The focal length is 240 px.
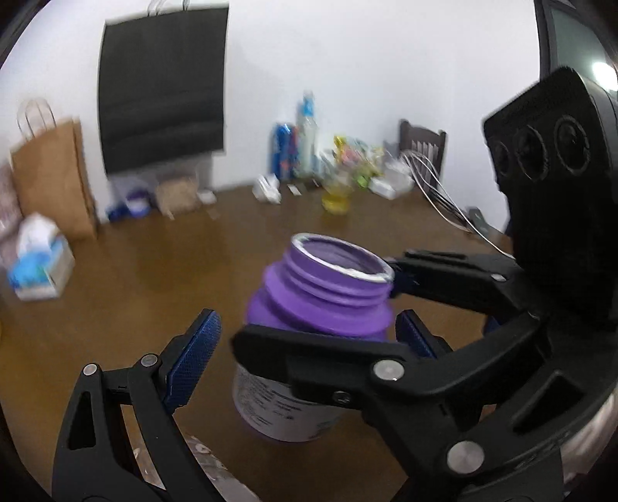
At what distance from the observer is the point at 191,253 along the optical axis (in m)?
0.355

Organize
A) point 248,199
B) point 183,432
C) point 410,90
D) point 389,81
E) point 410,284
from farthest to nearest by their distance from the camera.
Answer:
1. point 410,90
2. point 389,81
3. point 248,199
4. point 183,432
5. point 410,284

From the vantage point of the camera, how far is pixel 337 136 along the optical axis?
699 millimetres

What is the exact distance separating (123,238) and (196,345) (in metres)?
0.427

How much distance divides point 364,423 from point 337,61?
0.839 m

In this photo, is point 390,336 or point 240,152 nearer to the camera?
point 390,336

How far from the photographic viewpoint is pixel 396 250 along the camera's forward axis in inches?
16.74

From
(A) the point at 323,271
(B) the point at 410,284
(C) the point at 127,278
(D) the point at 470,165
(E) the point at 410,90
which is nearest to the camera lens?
(A) the point at 323,271

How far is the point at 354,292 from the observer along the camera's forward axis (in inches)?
2.92

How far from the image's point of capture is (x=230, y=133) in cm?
53.8

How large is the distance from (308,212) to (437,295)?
425 millimetres

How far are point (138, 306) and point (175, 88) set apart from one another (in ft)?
1.196

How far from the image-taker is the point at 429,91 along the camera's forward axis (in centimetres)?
86.7

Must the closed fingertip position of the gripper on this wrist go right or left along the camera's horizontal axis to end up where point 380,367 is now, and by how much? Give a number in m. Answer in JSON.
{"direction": "right", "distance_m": 0.018}

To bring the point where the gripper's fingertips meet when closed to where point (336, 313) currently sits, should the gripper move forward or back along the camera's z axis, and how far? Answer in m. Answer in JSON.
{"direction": "back", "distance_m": 0.055}

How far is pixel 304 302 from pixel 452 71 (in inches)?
60.18

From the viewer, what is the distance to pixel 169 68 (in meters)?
0.277

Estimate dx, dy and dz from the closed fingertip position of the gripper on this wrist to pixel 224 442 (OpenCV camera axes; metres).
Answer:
(-0.071, 0.135, 0.014)

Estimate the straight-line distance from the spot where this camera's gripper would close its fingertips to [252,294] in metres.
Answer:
0.189

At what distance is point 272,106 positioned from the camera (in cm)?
56.0

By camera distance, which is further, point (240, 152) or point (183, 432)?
point (240, 152)

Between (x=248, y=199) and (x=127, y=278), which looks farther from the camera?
(x=248, y=199)

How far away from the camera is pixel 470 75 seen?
81.4cm

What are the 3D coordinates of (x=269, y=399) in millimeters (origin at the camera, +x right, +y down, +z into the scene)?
(-18, 73, 96)

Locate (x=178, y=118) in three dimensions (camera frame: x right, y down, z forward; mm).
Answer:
(-233, -231, 340)

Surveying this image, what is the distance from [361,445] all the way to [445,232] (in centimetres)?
51.6

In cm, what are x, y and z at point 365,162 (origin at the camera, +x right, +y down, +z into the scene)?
(18.2, -25.9, 69.1)
